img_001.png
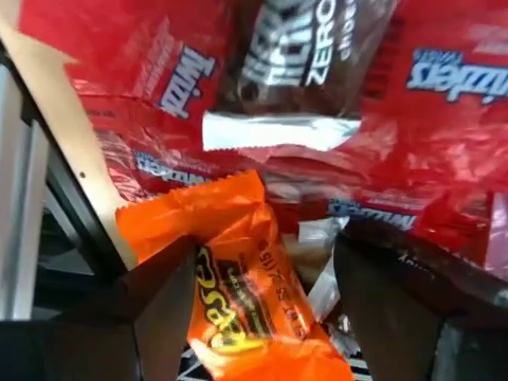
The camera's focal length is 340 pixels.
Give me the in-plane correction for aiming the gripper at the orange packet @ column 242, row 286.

left by 0.9 centimeters, down by 0.5 centimeters

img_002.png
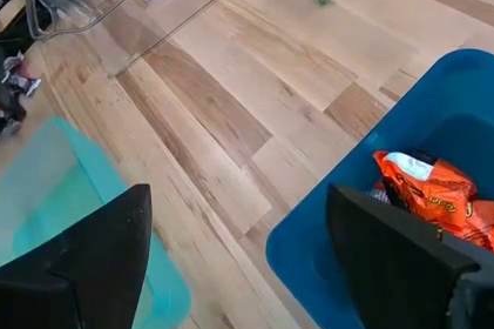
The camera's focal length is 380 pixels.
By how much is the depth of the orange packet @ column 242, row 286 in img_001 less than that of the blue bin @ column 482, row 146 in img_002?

16.7 centimeters

